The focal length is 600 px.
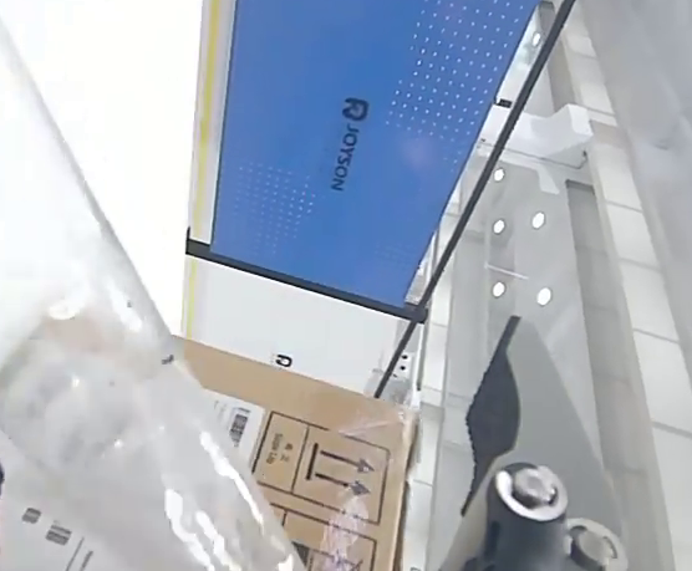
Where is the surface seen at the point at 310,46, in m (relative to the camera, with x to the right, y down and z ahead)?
(-0.121, -0.819, 2.076)

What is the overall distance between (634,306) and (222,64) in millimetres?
5747

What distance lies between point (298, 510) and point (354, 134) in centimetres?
216.7

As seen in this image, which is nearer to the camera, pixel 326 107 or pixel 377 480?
pixel 377 480

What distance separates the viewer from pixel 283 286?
286.0 cm

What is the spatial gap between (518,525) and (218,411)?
0.17 m

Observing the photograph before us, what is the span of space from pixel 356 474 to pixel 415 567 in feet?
23.49

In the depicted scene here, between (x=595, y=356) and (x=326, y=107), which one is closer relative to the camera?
(x=326, y=107)

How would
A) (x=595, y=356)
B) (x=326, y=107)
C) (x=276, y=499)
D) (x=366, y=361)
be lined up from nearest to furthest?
(x=276, y=499) < (x=326, y=107) < (x=366, y=361) < (x=595, y=356)

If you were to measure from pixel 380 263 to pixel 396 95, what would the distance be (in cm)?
76.8

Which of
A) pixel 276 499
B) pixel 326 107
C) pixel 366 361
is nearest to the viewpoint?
pixel 276 499

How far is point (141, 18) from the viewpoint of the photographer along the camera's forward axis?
0.26 meters

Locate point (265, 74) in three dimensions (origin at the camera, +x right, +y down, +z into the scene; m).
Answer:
(-0.285, -0.765, 2.154)

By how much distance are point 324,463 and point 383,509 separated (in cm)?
2.6

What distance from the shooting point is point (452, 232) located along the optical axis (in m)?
2.53

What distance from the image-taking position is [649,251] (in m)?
7.24

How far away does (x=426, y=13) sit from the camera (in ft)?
6.47

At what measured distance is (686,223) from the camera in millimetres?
7070

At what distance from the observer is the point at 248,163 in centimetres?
240.6

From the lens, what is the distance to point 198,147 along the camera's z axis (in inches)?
93.77

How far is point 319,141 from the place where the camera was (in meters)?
2.31

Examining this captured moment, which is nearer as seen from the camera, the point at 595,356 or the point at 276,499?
the point at 276,499

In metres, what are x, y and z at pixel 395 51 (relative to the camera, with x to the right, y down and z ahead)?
(0.158, -0.774, 2.059)
